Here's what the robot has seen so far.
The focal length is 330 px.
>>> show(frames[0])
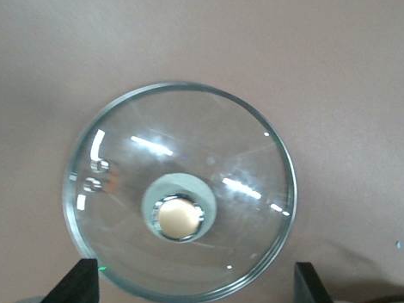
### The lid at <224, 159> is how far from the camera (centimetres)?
35.0 cm

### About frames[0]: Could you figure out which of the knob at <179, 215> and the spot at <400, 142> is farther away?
the spot at <400, 142>

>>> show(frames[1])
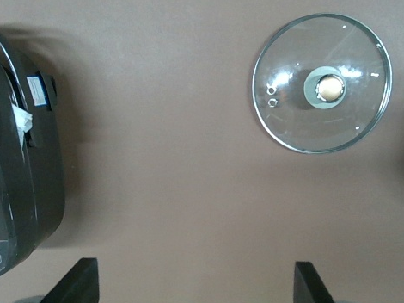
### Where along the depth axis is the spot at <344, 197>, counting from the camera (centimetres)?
61.6 cm

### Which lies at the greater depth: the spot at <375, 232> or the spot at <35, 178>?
the spot at <375, 232>

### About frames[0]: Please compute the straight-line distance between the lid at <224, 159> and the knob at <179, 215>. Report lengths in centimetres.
8.7 cm

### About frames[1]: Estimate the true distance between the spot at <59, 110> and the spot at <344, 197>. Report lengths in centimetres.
55.3 cm

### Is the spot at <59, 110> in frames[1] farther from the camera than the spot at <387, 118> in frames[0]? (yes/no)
yes

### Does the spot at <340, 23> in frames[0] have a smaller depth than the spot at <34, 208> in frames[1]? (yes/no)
yes

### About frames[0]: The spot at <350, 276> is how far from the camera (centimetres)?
37.3 cm

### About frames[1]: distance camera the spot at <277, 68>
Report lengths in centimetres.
57.3 cm

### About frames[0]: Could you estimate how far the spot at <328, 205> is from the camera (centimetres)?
36.0 cm

